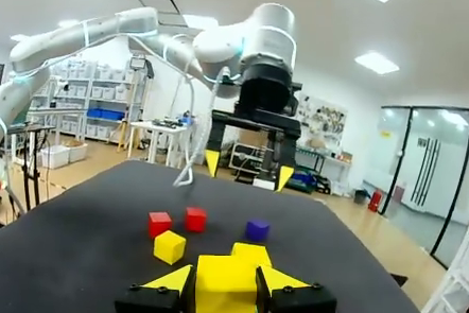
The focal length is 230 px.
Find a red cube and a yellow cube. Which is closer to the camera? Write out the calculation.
Red cube: at (159, 220), depth ~ 32.3 cm
Yellow cube: at (169, 244), depth ~ 27.0 cm
Depths: 27.0 < 32.3
Closer to the camera: yellow cube
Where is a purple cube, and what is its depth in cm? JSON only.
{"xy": [256, 228], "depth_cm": 39.0}
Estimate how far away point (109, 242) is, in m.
0.278
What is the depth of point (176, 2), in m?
2.516
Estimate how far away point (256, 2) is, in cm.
231.9
